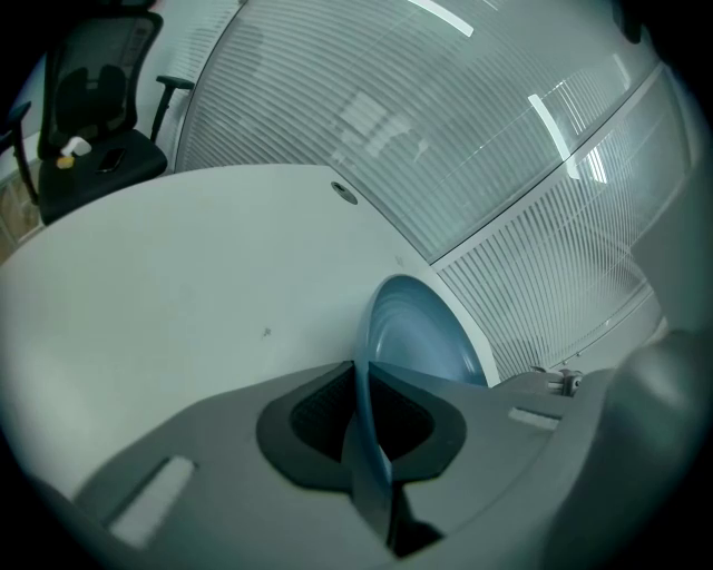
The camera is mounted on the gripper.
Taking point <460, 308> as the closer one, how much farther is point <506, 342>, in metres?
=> 0.098
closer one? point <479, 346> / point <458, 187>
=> point <458, 187>
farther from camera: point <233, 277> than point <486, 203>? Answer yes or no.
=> No
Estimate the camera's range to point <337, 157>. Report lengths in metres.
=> 0.376
